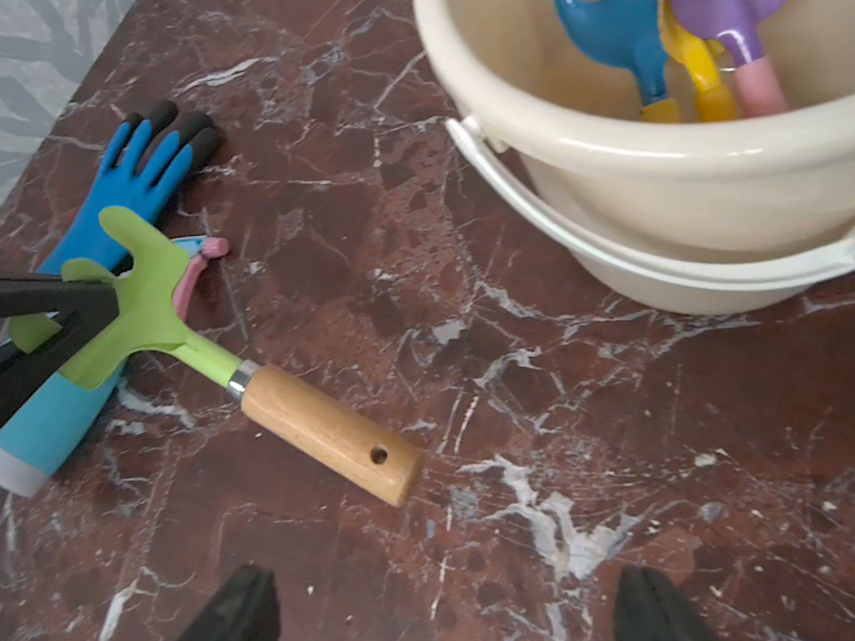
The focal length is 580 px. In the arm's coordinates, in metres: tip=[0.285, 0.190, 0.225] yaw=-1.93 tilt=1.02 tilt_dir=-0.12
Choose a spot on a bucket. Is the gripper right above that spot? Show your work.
Bucket: pixel (706, 173)
Going straight down, the gripper lands at: (613, 604)
Offset right in the picture: about 0.059 m
Offset up in the picture: about 0.094 m
Picture right, in the arm's axes = (cos(yaw), sin(yaw)) = (cos(-1.93), sin(-1.93)) = (-0.352, -0.936)
Picture up, in the arm's axes = (-sin(yaw), cos(yaw)) = (0.936, -0.352)
Move = offset right * picture right + offset up * picture up = 0.059 * (-0.352, -0.936) + 0.094 * (0.936, -0.352) = (0.067, -0.088) m
Target = tip + move = (0.285, 0.190) + (0.067, -0.088) = (0.352, 0.102) m
Length of the move = sqrt(0.067^2 + (-0.088)^2) = 0.111 m
Lined up (within 0.02 m)? 0.111 >= 0.02, so no
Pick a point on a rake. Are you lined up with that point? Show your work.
Rake: pixel (208, 358)
Going straight down, the gripper lands at: (613, 604)
Offset right in the picture: about -0.148 m
Offset up in the picture: about 0.087 m
Picture right, in the arm's axes = (cos(yaw), sin(yaw)) = (cos(-1.93), sin(-1.93)) = (-0.352, -0.936)
Picture up, in the arm's axes = (-sin(yaw), cos(yaw)) = (0.936, -0.352)
Move = offset right * picture right + offset up * picture up = -0.148 * (-0.352, -0.936) + 0.087 * (0.936, -0.352) = (0.134, 0.108) m
Target = tip + move = (0.285, 0.190) + (0.134, 0.108) = (0.419, 0.298) m
Length of the move = sqrt(0.134^2 + 0.108^2) = 0.172 m
Lined up (within 0.02 m)? 0.172 >= 0.02, so no
